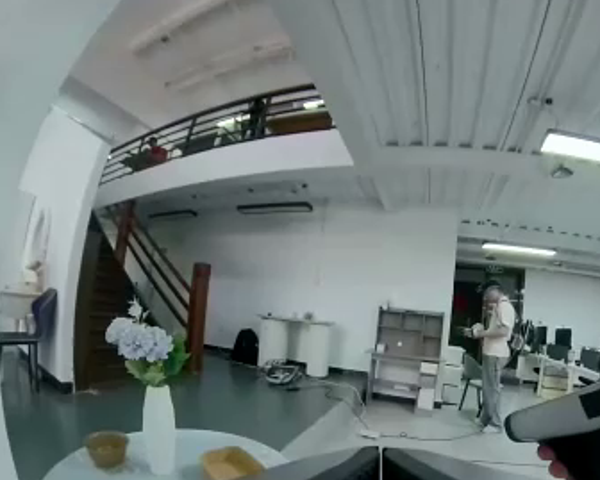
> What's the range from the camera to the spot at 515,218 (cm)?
~333.0 centimetres.
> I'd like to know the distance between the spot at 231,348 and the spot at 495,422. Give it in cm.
~406.6 centimetres.
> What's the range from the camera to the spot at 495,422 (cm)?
~194.7 centimetres.
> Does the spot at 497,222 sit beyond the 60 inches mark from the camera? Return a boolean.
True
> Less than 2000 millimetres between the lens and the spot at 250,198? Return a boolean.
False
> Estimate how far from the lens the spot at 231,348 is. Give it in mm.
~4354 millimetres.
